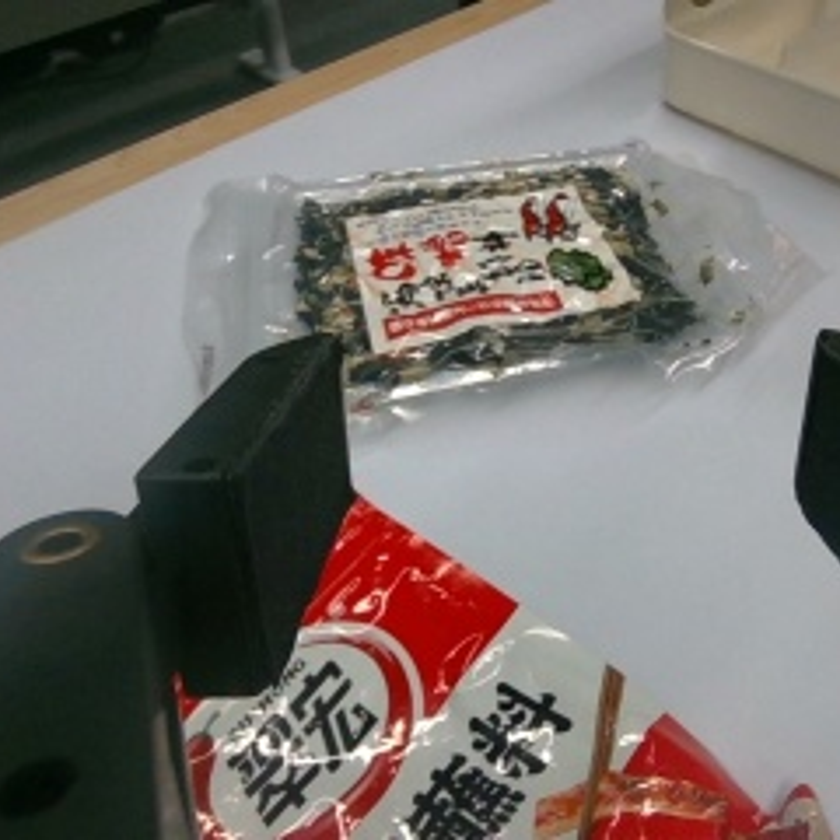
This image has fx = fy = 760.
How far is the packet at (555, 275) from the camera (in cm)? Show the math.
Actual size ≈ 27.9 cm
Endpoints: (188, 311), (801, 252)
Size in the image = sqrt((801 - 188)^2 + (311 - 252)^2) = 616 px
Distance = focal length * actual size / size in the image = 760 * 27.9 / 616 = 34.4 cm
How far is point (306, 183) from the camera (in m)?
0.401
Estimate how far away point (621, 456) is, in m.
0.302
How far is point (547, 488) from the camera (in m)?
0.291
